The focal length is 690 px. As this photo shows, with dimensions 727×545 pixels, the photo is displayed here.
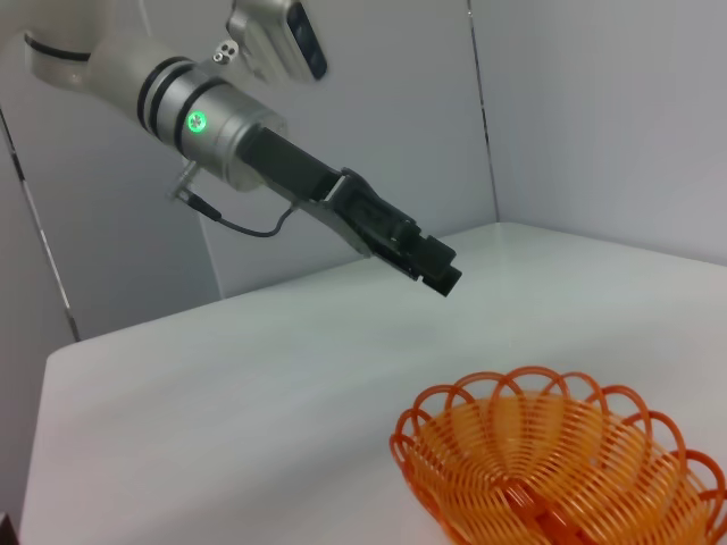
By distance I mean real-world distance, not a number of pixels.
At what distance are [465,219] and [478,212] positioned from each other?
2.2 centimetres

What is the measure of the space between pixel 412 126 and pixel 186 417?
20.17 inches

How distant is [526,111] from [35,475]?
64.6 cm

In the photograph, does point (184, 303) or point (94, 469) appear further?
point (184, 303)

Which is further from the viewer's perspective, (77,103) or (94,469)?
(77,103)

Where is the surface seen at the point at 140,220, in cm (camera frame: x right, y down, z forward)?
(-37.1, -8.6, 111.2)

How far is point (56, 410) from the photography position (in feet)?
1.94

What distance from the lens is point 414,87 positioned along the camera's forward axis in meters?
0.88

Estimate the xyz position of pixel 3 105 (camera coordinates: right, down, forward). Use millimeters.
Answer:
(-539, -250, 1021)

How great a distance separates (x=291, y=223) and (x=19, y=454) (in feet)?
2.15

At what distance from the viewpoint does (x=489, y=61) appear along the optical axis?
88.7 centimetres

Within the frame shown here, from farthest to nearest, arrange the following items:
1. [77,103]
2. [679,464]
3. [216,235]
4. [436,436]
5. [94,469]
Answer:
[77,103] > [216,235] > [94,469] > [436,436] > [679,464]

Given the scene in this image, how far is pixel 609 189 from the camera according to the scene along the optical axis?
0.74m

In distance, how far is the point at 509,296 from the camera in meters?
0.64

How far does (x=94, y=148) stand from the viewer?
42.13 inches

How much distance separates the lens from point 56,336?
1.13 m

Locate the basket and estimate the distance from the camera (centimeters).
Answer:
(557,466), 35.2 centimeters

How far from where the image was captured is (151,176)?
110.6cm
